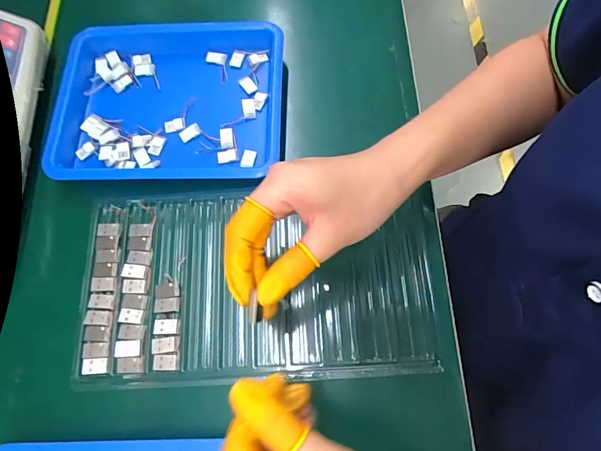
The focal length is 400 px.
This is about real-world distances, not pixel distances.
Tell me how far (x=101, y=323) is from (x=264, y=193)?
0.204 meters

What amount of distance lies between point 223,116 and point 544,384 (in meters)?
0.334

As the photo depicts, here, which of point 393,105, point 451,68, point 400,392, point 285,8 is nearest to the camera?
point 400,392

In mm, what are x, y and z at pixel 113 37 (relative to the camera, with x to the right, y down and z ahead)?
(-195, -196, 412)

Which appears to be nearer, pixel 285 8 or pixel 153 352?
pixel 153 352

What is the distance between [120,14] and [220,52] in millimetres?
196

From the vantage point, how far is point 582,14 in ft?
0.864

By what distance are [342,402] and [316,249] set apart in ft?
0.507

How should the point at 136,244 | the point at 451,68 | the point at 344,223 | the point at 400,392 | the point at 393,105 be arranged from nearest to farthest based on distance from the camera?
1. the point at 344,223
2. the point at 400,392
3. the point at 136,244
4. the point at 393,105
5. the point at 451,68

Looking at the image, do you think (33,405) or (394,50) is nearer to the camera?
(33,405)

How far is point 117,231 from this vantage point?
1.160 feet

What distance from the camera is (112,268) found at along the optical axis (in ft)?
1.118

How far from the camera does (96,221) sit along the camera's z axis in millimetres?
356

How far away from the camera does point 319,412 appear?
0.316 metres

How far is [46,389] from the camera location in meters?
0.320

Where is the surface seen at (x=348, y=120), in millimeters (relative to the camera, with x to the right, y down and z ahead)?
(47, -103, 389)

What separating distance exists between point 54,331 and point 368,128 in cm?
33.1

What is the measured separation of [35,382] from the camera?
0.321 metres

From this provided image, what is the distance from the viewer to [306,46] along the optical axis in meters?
0.413

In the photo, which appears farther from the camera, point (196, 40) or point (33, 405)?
point (196, 40)

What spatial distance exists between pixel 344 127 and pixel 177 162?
163 mm

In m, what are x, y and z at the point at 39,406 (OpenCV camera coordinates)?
(-0.210, 0.145, 0.318)

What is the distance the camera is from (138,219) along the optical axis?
357 mm
